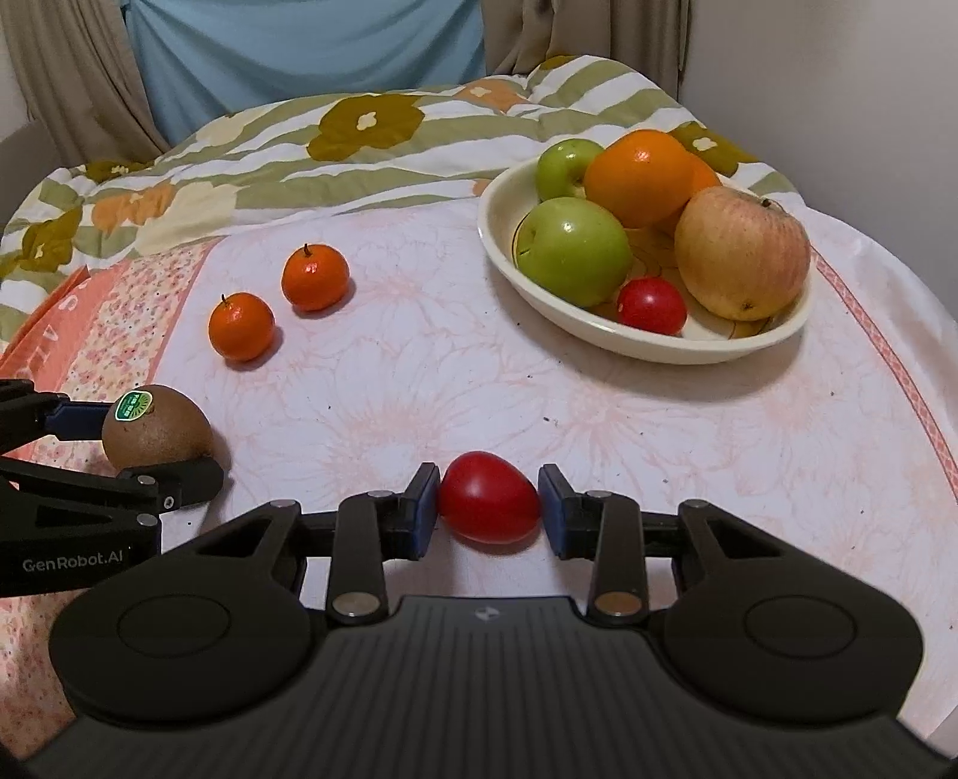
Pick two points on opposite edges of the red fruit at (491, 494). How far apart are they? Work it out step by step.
Physical size ≈ 2.7 cm
Opposite edges: (476, 541), (503, 459)
Size in the image = √((503 - 476)² + (541 - 459)²) = 86 px
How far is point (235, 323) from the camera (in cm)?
20.3
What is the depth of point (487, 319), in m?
0.227
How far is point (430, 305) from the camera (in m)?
0.236
